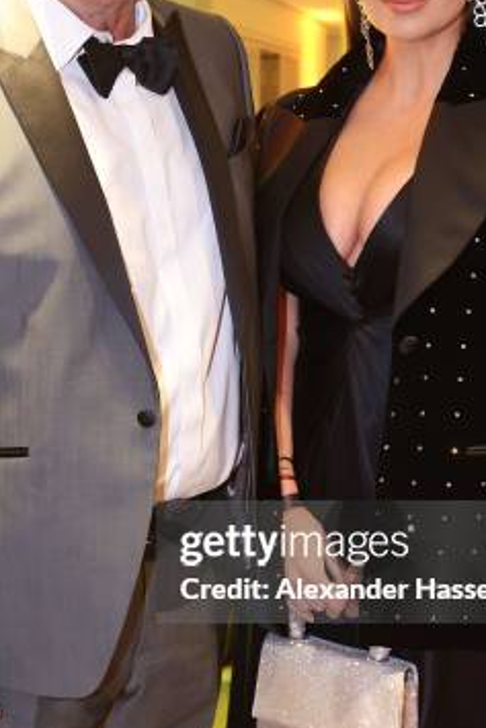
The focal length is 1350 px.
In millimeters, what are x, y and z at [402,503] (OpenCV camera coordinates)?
(241, 210, 2033)

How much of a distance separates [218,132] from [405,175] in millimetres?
289

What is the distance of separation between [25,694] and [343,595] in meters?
0.52

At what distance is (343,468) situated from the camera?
208 centimetres

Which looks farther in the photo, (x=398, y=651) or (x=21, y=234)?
(x=398, y=651)

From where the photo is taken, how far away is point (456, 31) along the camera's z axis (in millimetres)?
2074

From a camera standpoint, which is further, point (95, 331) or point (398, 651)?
point (398, 651)

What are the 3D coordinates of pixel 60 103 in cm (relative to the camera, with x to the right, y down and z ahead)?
(-24, -34, 175)

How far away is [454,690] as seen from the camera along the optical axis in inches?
83.4

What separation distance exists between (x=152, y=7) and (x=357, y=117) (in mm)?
374

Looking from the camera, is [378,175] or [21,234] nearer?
[21,234]

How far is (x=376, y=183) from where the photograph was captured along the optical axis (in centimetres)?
206

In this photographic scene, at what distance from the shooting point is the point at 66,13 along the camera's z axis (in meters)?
1.85

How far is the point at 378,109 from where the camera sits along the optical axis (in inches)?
84.6

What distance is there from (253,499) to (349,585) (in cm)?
22

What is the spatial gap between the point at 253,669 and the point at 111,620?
0.46 m

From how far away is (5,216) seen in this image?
171 cm

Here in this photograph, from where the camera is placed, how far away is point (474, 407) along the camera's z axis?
6.51ft

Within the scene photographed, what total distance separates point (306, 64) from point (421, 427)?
49.4 feet

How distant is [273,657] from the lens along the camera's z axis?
208cm

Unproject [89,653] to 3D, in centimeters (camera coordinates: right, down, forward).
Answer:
(-21, 39, 184)
